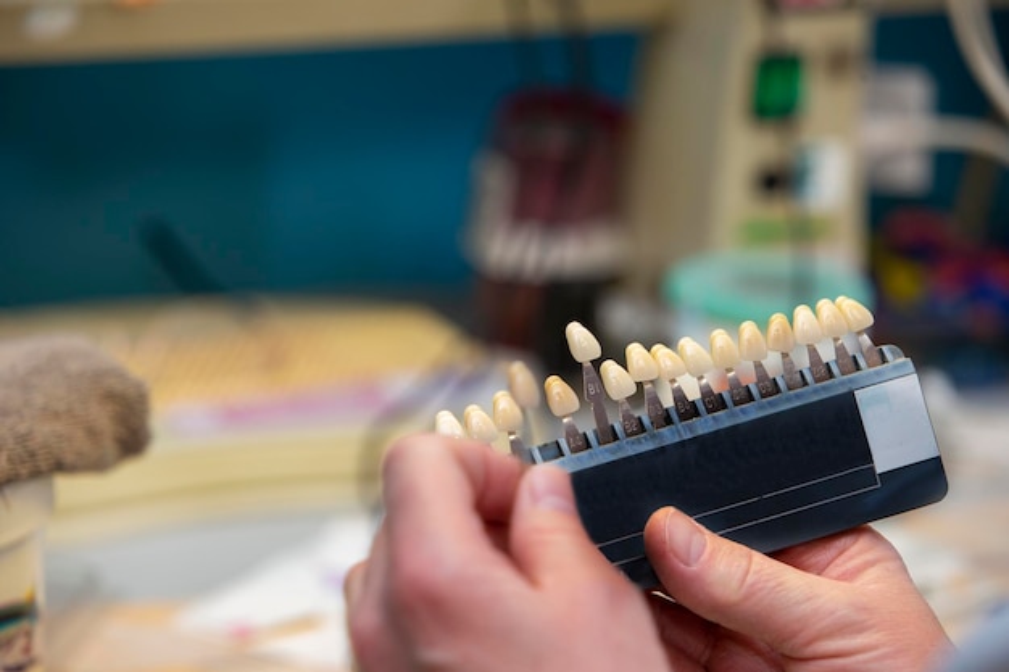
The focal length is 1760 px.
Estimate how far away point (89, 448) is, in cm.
62.4
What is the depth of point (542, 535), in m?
0.47
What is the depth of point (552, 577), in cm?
45.7
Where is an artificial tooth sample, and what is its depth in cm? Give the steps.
Position in the image: (590, 376)
Edge pixels: (576, 323), (608, 442)
Apparent size = √((608 − 576)² + (442 − 323)²) = 123 px
Physical size ≈ 3.7 cm
Distance from the camera = focal length × physical size / apparent size = 1760 × 3.7 / 123 = 52.9 cm
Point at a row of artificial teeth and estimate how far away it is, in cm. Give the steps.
Position in the image: (677, 374)
Edge pixels: (435, 429), (871, 323)
Apparent size = √((871 − 435)² + (429 − 323)²) = 449 px
Physical size ≈ 13.9 cm
Distance from the camera = focal length × physical size / apparent size = 1760 × 13.9 / 449 = 54.5 cm
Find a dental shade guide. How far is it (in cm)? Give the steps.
Position in the image: (745, 437)
Edge pixels: (435, 423), (929, 423)
Apparent size = 929 − 435 = 494 px
Physical size ≈ 15.2 cm
Distance from the camera = focal length × physical size / apparent size = 1760 × 15.2 / 494 = 54.2 cm
